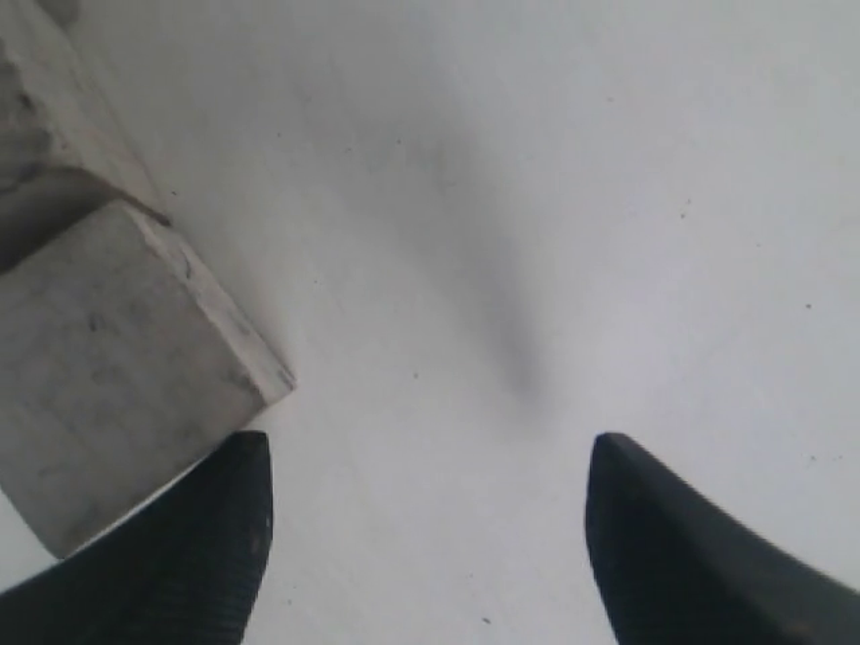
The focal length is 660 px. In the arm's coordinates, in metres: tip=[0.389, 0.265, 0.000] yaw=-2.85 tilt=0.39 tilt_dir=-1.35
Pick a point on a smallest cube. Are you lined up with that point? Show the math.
Smallest cube: pixel (114, 364)
Going straight down, the gripper lands at: (420, 448)
Error right in the image ≈ -0.045 m
Error up in the image ≈ 0.021 m
Image right, in the arm's axes = (cos(yaw), sin(yaw)) = (cos(-2.85), sin(-2.85)) = (-0.958, -0.287)
Image up, in the arm's axes = (-sin(yaw), cos(yaw)) = (0.287, -0.958)
Move = error right × image right + error up × image up = -0.045 × (-0.958, -0.287) + 0.021 × (0.287, -0.958) = (0.049, -0.007) m
New position = tip + move = (0.389, 0.265) + (0.049, -0.007) = (0.438, 0.258) m
Distance to move = √(0.049² + (-0.007)²) = 0.049 m
Lined up (within 0.02 m)? 0.049 ≥ 0.02, so no
